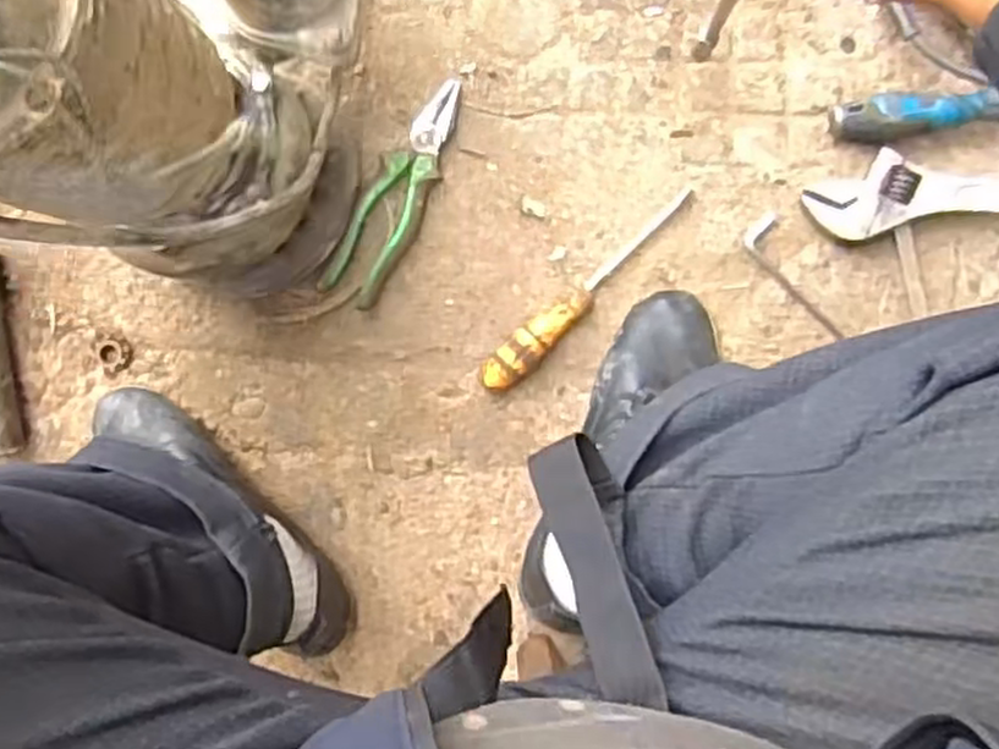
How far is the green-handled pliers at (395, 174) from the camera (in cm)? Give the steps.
Opposite edges: (462, 87), (355, 294)
Real span across the view: about 18.8 cm
Apparent span = sqrt((462 - 355)^2 + (294 - 87)^2) = 233 px
Focal length: about 890 px
Depth = focal length * real span / apparent span = 890 * 18.8 / 233 = 71.8 cm
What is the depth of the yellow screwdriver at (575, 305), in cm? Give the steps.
Opposite edges: (688, 186), (486, 390)
Real span across the view: about 22.6 cm
Apparent span = sqrt((688 - 486)^2 + (390 - 186)^2) = 287 px
Depth = focal length * real span / apparent span = 890 * 22.6 / 287 = 70.1 cm
